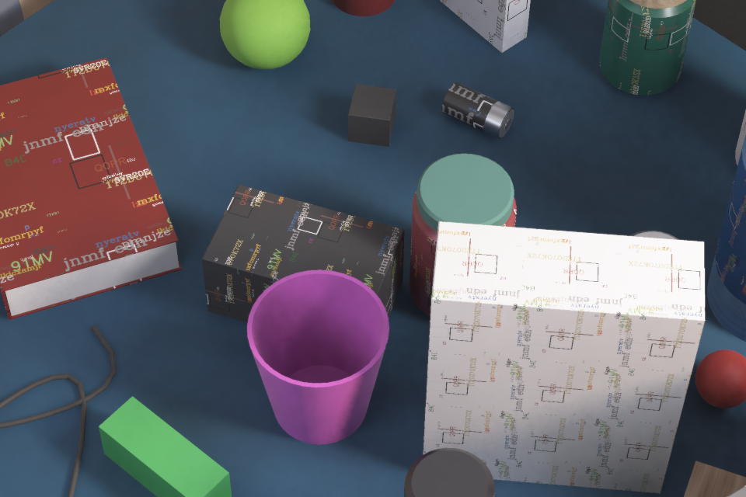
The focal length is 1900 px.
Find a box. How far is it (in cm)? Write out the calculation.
Position in the image: (562, 352)
Opposite edges: (429, 348), (691, 368)
Size in the image = √((691 − 429)² + (368 − 348)²) = 263 px
Actual size ≈ 15.8 cm
Depth = focal length × actual size / size in the image = 1900 × 15.8 / 263 = 114.1 cm
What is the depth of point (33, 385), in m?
1.304
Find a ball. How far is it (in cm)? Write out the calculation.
Position in the image: (722, 378)
Opposite edges: (720, 350), (720, 407)
Size in the image = 407 − 350 = 57 px
Actual size ≈ 3.8 cm
Depth = focal length × actual size / size in the image = 1900 × 3.8 / 57 = 126.7 cm
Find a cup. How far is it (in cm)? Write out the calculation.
Position in the image: (317, 349)
Opposite edges: (298, 273), (354, 430)
Size in the image = √((354 − 298)² + (430 − 273)²) = 167 px
Actual size ≈ 11.6 cm
Depth = focal length × actual size / size in the image = 1900 × 11.6 / 167 = 132.0 cm
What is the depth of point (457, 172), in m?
1.275
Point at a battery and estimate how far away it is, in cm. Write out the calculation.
Position in the image: (478, 110)
Opposite edges: (445, 95), (510, 125)
Size in the image = √((510 − 445)² + (125 − 95)²) = 72 px
Actual size ≈ 5.4 cm
Depth = focal length × actual size / size in the image = 1900 × 5.4 / 72 = 142.5 cm
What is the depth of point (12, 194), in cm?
136.4
